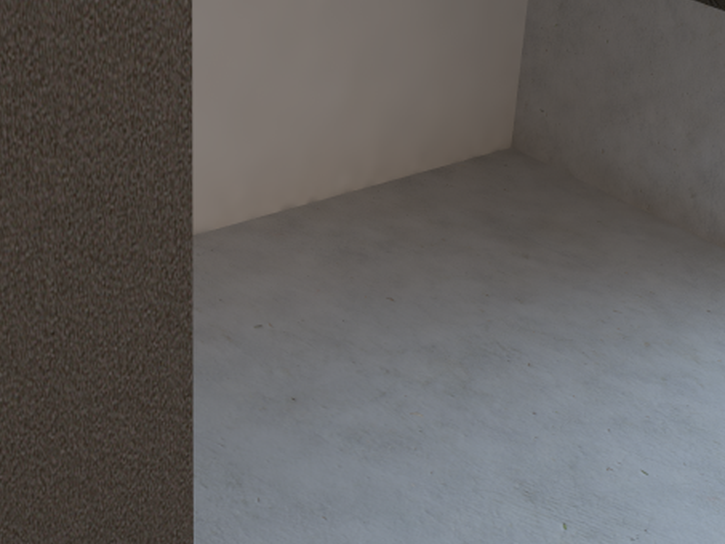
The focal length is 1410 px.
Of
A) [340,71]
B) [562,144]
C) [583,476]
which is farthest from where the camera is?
[562,144]

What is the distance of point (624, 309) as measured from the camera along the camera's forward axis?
319 cm

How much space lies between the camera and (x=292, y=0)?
331cm

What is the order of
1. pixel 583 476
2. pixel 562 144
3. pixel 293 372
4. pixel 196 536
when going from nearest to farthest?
pixel 196 536 < pixel 583 476 < pixel 293 372 < pixel 562 144

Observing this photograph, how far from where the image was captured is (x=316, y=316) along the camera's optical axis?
10.1ft

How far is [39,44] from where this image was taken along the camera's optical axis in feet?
4.65

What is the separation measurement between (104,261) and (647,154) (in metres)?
2.31

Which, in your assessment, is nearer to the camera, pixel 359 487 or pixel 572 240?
pixel 359 487

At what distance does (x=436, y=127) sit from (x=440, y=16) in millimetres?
305

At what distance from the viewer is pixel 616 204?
12.2 ft

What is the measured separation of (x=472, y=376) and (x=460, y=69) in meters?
1.15

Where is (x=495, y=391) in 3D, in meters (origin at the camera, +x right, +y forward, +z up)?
(0.27, 2.84, -0.24)

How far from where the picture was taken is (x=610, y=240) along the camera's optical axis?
11.5ft

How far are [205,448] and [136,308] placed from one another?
103 cm

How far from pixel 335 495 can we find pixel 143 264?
1.00 meters

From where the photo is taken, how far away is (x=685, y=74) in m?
3.47

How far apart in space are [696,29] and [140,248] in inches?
85.7

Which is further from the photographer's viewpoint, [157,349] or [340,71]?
[340,71]

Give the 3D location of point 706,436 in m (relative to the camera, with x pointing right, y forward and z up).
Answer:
(0.68, 2.73, -0.32)

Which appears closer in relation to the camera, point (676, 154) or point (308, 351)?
point (308, 351)

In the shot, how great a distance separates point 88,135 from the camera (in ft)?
4.90

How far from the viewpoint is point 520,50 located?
3885 mm

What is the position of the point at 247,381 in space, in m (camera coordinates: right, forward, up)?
(-0.23, 2.83, -0.22)
